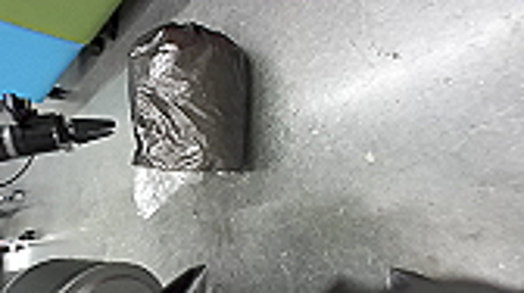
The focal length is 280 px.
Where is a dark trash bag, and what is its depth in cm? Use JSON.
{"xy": [188, 101], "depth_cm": 52.2}
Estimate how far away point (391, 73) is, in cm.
48.3
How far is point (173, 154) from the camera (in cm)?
51.9
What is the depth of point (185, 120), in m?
0.52
